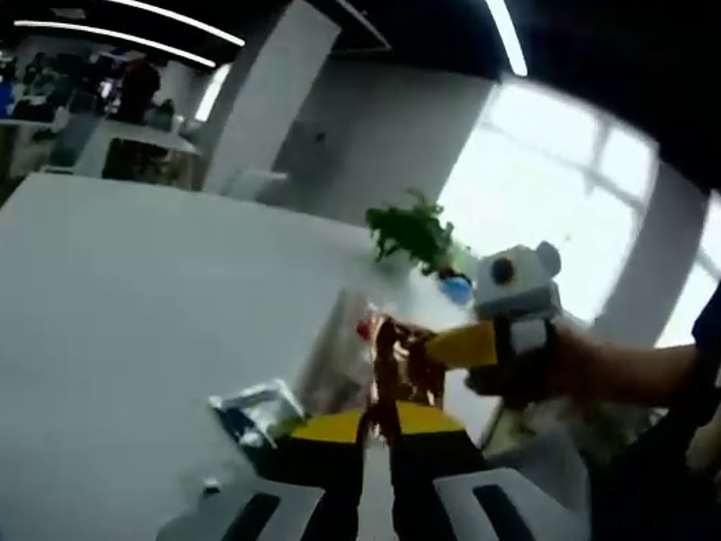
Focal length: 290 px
[request] For the spot at x=467, y=179 and the spot at x=485, y=280, whose distance to the camera is larger?
[reply] Of the spot at x=467, y=179 and the spot at x=485, y=280, the one farther from the camera is the spot at x=467, y=179.
[request] Compare the spot at x=445, y=360 with the spot at x=333, y=48: which one is closer to the camera?
[reply] Of the two, the spot at x=445, y=360 and the spot at x=333, y=48, the one nearest the camera is the spot at x=445, y=360.
[request] closest to cam between the spot at x=389, y=73 and the spot at x=558, y=122?
[reply] Looking at the spot at x=389, y=73 and the spot at x=558, y=122, the camera sits closer to the spot at x=558, y=122.
[request] depth of the spot at x=444, y=427
I need it in m.
[reply] Along the camera's viewing axis, the spot at x=444, y=427 is 0.08 metres out.
